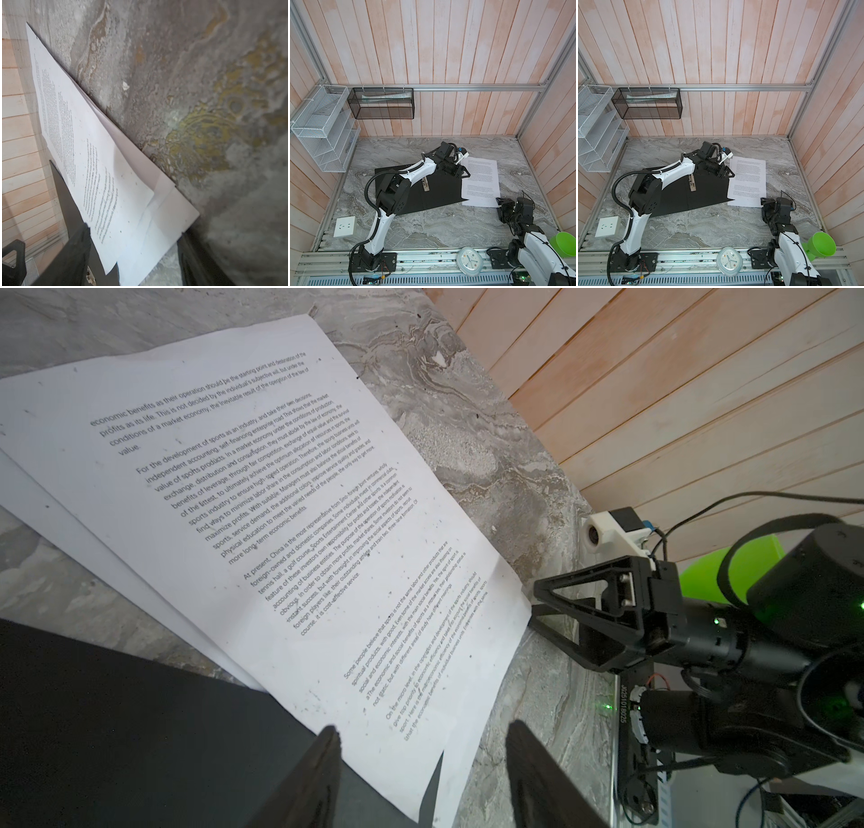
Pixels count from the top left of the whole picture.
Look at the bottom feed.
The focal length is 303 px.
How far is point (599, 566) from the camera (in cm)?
25.2
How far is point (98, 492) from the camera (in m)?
0.148
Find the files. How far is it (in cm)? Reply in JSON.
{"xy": [281, 522], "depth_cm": 19.5}
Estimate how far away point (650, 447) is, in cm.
45.6
